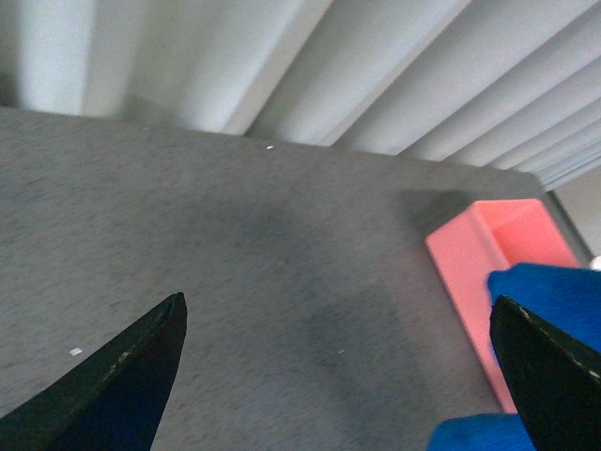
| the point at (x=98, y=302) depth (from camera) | 12.0 inches |
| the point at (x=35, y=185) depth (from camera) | 12.7 inches |
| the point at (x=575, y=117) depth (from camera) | 30.0 inches |
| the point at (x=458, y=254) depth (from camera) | 22.1 inches |
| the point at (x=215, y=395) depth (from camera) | 12.6 inches |
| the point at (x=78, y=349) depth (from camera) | 11.1 inches |
